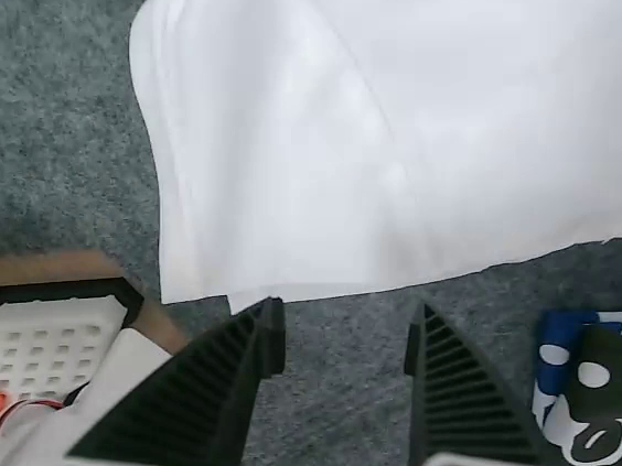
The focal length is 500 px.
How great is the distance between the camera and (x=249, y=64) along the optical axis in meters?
0.17

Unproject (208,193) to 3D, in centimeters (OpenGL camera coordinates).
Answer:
(-3.9, 1.5, -18.9)

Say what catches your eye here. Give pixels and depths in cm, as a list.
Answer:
- white shirt [419, 133]: 17.8 cm

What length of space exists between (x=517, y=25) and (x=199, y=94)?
10.9 centimetres

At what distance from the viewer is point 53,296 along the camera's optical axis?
0.21 meters

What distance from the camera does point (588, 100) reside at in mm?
171

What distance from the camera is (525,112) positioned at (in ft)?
0.57

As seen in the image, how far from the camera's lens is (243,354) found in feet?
0.36

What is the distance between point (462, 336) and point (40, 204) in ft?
0.54

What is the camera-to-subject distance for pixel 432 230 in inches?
7.62

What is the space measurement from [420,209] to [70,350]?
150 millimetres

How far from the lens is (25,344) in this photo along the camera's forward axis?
0.20m

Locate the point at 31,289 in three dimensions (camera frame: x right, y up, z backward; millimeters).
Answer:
(-117, -24, -211)

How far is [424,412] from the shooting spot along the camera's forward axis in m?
0.09

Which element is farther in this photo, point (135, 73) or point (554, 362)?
point (554, 362)

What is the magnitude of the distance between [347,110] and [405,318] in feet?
0.30

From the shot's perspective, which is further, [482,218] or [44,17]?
[482,218]
